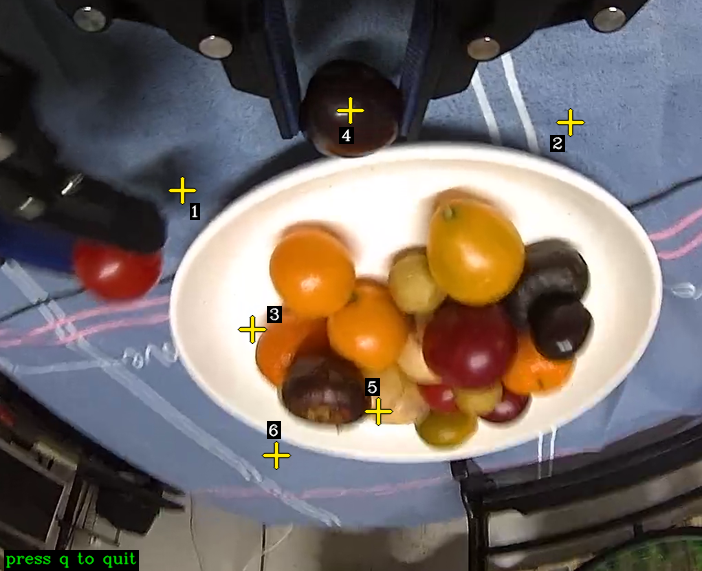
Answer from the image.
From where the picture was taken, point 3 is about 237 millimeters away.
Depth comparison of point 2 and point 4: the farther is point 2.
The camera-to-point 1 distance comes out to 177 millimeters.
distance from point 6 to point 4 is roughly 363 millimeters
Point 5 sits 215 millimeters from the camera.
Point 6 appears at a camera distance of 386 millimeters.
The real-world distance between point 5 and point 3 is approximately 84 millimeters.
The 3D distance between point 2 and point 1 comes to 167 millimeters.
